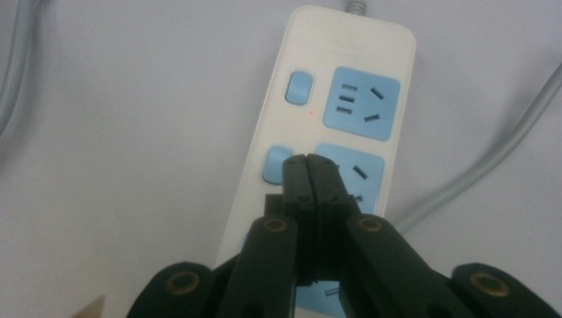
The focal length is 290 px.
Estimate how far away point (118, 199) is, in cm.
16.8
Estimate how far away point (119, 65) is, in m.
0.184
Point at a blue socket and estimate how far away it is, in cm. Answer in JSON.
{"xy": [351, 175], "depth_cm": 14.0}
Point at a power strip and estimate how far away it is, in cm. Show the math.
Position in the image: (332, 125)
Endpoints: (256, 129), (393, 167)
Span in the image = sqrt((393 - 256)**2 + (167 - 129)**2) = 142 px
Actual span ~ 7.0 cm
Depth = focal length * actual span / span in the image = 290 * 7.0 / 142 = 14.3 cm
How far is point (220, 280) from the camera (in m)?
0.062
